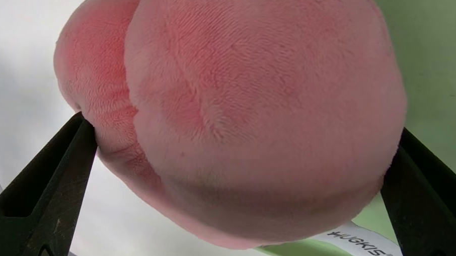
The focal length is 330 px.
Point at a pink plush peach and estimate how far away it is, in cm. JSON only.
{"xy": [230, 77], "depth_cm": 6.8}
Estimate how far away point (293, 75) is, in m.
0.068
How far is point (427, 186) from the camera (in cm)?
7.7
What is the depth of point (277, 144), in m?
0.070
